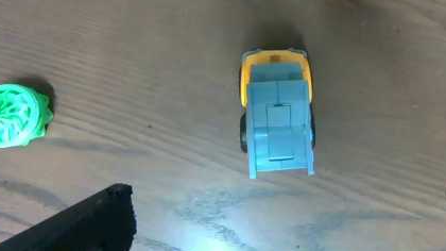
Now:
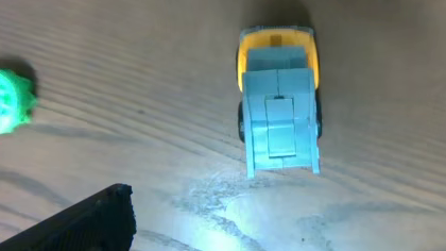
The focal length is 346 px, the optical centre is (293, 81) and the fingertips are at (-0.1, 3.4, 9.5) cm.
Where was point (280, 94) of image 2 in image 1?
[280, 102]
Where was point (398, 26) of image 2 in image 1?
[380, 50]
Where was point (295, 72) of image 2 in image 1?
[293, 83]
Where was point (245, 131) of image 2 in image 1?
[248, 136]
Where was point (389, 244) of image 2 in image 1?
[378, 250]
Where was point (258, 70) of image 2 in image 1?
[260, 81]
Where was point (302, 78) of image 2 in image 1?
[298, 88]
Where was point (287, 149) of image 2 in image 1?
[285, 153]
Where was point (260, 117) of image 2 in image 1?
[262, 123]
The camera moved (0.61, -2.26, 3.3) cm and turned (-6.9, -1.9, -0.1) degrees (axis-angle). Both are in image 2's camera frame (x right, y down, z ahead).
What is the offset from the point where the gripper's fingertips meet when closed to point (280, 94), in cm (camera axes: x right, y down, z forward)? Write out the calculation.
Same point in image 1: (280, 102)
Lens distortion: small
Without the rotation = (280, 102) rotated by (6.9, 1.9, 0.1) degrees = (291, 60)
Disparity in y = 60 - 94 = -34 px
Pixels from centre = 60 - 81 = -21 px
Depth = (focal length * move down - pixels from centre * move ahead) / disparity = (346 * (-2.26) - (-21) * 3.3) / (-34) = (-781.96 - (-69.3)) / (-34) = -712.66 / (-34) = 21.0 cm
Right of the camera = (x - centre x) * depth / focal length = (280 - 293) * 21.0 / 346 = -0.8 cm
Down from the camera = (y - centre y) * depth / focal length = (94 - 81) * 21.0 / 346 = 0.8 cm
From the fingertips = (right, down, depth) - fingertips = (-0.8, 0.8, 21.0) - (-0.1, 3.4, 9.5) = (-0.7, -2.6, 11.5) cm
Between the fingers? no
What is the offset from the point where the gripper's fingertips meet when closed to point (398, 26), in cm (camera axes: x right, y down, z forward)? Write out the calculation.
Same point in image 1: (380, 50)
Lens distortion: small
Without the rotation = (380, 50) rotated by (6.9, 1.9, 0.1) degrees = (394, 7)
Disparity in y = 7 - 26 = -19 px
Pixels from centre = 7 - 81 = -74 px
Depth = (focal length * move down - pixels from centre * move ahead) / disparity = (346 * (-2.26) - (-74) * 3.3) / (-19) = (-781.96 - (-244.2)) / (-19) = -537.76 / (-19) = 28.3 cm
Right of the camera = (x - centre x) * depth / focal length = (398 - 293) * 28.3 / 346 = 8.6 cm
Down from the camera = (y - centre y) * depth / focal length = (26 - 81) * 28.3 / 346 = -4.5 cm
From the fingertips = (right, down, depth) - fingertips = (8.6, -4.5, 28.3) - (-0.1, 3.4, 9.5) = (8.7, -7.9, 18.8) cm
Between the fingers? no
